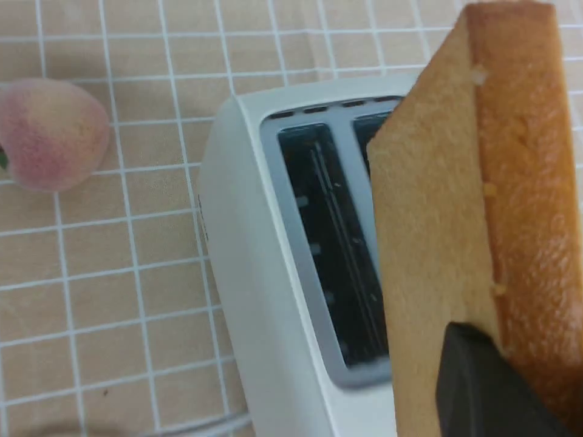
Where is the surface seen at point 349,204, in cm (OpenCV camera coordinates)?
(3.0, -0.7, 28.5)

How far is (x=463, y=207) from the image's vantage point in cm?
11.2

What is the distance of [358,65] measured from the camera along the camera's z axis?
0.52 metres

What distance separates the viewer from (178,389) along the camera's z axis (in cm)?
39.4

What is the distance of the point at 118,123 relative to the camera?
444 millimetres

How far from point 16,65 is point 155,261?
19.4cm

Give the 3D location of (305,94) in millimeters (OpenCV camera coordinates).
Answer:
(7, -65, 289)

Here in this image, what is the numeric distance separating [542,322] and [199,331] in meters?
0.34

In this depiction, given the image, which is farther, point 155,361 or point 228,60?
point 228,60

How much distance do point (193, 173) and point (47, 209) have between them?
0.369ft

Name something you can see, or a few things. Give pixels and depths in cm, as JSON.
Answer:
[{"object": "slice", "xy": [479, 207], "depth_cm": 10.5}]

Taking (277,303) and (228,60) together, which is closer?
(277,303)

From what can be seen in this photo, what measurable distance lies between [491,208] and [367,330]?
0.574 ft

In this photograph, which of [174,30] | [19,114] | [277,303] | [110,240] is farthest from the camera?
[174,30]

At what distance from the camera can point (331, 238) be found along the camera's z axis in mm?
277

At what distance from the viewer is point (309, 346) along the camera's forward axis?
0.25m

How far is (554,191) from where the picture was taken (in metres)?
0.10

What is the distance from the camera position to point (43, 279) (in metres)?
0.40
